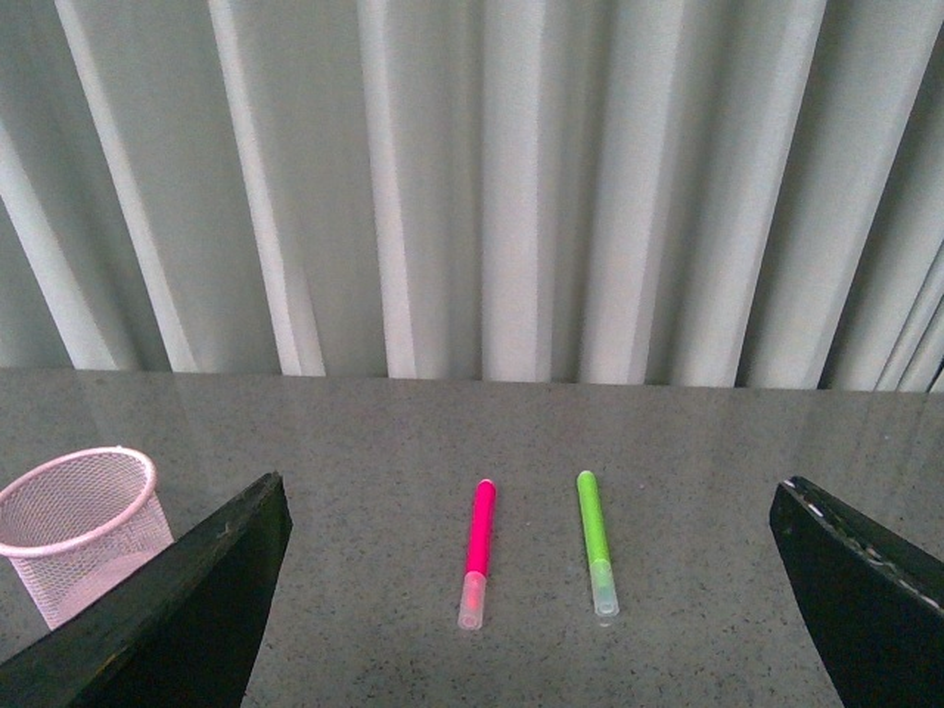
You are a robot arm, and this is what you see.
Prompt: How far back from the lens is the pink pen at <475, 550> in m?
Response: 0.421

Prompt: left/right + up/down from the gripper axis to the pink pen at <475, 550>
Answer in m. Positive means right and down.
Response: (-0.007, 0.259)

